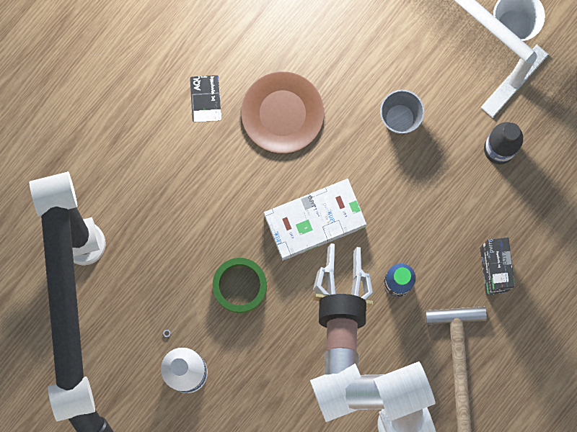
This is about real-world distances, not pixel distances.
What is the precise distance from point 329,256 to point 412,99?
0.412 m

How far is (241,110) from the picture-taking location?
4.195 meters

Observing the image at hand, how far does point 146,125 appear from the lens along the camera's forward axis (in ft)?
13.813

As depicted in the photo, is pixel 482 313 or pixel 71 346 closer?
pixel 71 346

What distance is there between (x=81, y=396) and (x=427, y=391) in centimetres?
57.8

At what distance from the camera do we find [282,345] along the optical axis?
13.672 feet

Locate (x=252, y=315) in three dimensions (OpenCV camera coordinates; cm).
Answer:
(-6.6, 18.4, 417.3)

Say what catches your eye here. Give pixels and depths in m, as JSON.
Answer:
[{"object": "cup", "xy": [521, 16], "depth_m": 4.065}, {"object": "bottle", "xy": [399, 280], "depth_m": 4.009}]

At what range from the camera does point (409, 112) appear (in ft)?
13.806

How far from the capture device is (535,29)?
4002mm

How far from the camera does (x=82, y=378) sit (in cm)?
377.4

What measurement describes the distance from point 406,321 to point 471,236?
7.88 inches

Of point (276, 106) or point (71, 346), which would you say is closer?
point (71, 346)

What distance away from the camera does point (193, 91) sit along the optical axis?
13.831ft

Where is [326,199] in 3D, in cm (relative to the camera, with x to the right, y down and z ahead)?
(7.0, -3.0, 413.4)

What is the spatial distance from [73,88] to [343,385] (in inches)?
33.21

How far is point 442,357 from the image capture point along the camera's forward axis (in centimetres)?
416.5

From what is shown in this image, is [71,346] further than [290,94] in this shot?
No
